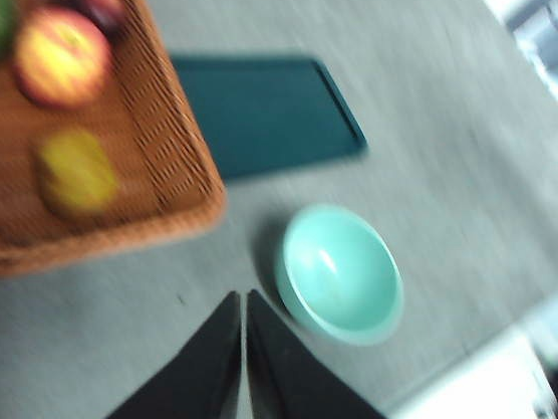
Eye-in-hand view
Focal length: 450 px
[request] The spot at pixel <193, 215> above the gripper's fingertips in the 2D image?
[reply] yes
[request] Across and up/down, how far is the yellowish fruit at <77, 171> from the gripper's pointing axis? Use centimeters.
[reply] left by 12.1 and down by 2.9
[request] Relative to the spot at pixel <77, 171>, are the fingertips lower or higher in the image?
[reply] lower
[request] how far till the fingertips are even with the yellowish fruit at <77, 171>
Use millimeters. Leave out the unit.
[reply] 209
